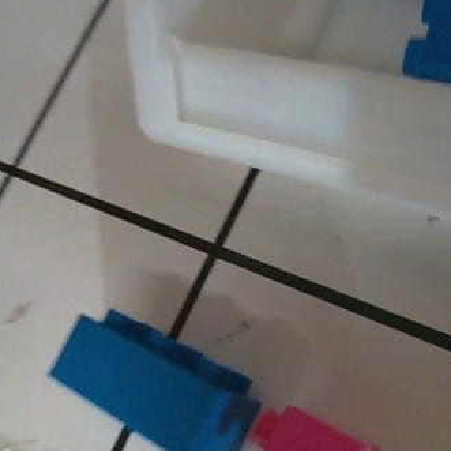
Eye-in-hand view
From the white bin at 267,61, which vertical direction in the image leads to the blue lego at 168,393? Say up or down. Format: JSON -> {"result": "down"}
Given that the white bin at 267,61 won't move, must the blue lego at 168,393 go left or right to reach it? Format: JSON -> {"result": "right"}
Do you think the blue lego at 168,393 is too wide for the gripper fingers if they open to 1 cm? Format: JSON -> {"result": true}
